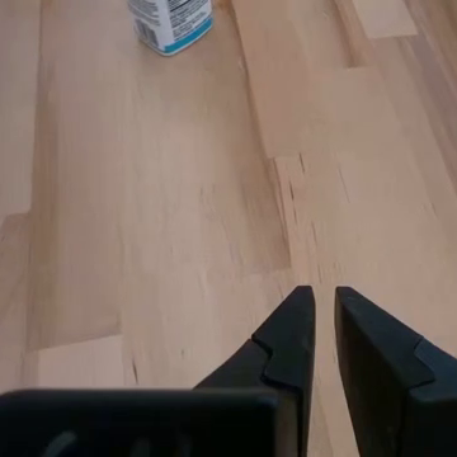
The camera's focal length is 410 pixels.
[request] Aligning with the white bottle located at (172, 20). Lateral correction? Vertical correction?
[reply] 0.087 m to the left and 0.091 m up.
